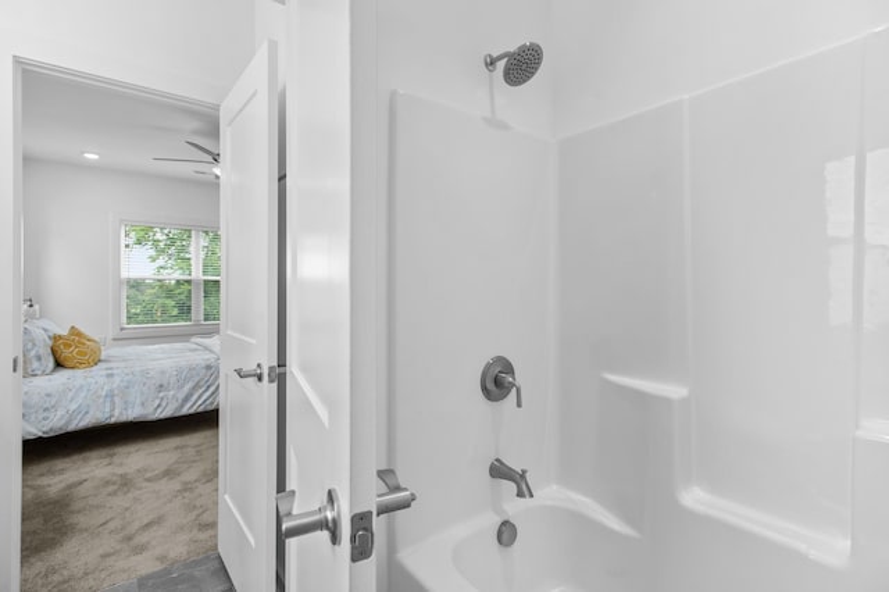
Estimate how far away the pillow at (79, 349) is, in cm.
334.0
